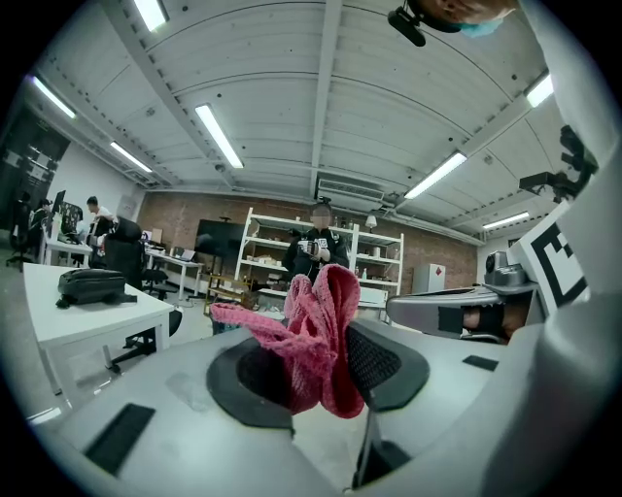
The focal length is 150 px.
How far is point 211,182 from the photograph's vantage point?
327.0cm

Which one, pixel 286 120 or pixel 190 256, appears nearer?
pixel 286 120

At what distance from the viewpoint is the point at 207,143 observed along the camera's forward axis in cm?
195.8

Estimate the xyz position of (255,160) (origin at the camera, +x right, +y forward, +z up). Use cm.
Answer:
(-112.5, 242.5, 164.3)

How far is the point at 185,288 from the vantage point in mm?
2770

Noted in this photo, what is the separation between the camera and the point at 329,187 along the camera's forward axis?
8.585 feet

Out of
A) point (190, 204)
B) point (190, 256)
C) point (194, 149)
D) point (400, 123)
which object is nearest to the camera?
point (400, 123)

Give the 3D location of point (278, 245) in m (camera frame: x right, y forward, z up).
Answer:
(-0.662, 2.625, 0.048)

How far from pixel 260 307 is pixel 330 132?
306.8 cm

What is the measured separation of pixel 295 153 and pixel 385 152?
1.445 metres

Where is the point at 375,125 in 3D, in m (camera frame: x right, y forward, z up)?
(0.775, 1.486, 1.566)

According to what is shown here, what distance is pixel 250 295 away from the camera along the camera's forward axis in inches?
93.04

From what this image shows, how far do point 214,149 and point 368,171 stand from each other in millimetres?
2905

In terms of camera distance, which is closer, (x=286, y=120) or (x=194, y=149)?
(x=286, y=120)

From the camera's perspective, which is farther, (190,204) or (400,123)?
(190,204)

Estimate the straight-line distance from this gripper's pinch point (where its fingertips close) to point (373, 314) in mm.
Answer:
3438

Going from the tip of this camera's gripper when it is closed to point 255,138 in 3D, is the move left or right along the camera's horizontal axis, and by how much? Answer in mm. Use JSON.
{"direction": "left", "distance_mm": 959}

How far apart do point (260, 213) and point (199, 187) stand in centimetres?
199.9

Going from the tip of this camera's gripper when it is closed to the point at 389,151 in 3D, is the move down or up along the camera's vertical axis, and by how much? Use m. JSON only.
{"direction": "up", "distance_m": 1.501}

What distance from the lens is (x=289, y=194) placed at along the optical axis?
129.85 inches

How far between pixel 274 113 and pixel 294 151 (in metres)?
0.759

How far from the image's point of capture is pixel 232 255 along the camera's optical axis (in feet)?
8.962

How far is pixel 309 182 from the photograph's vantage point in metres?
3.042

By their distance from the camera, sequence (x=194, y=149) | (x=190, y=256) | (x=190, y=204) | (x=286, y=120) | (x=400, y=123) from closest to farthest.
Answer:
(x=400, y=123), (x=286, y=120), (x=194, y=149), (x=190, y=256), (x=190, y=204)

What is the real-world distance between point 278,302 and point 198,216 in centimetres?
294.2

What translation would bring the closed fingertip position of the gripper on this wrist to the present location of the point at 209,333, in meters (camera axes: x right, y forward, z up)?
(-1.380, 1.405, -1.065)

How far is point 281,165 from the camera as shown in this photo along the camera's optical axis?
7.933ft
